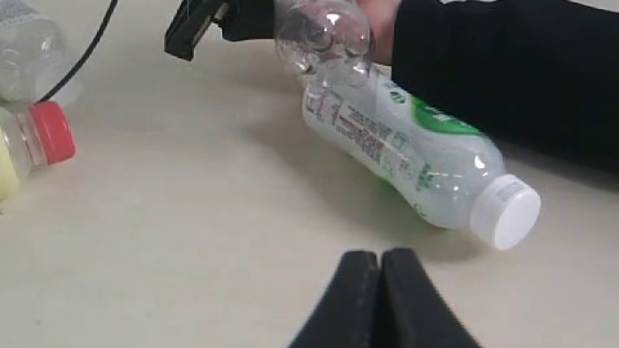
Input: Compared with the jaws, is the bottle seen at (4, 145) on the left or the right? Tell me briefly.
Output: Pretty sure it's left.
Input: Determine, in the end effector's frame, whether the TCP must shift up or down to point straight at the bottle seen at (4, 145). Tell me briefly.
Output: Move the gripper down.
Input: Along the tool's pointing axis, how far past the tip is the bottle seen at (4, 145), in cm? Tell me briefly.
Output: 25.9 cm ahead.
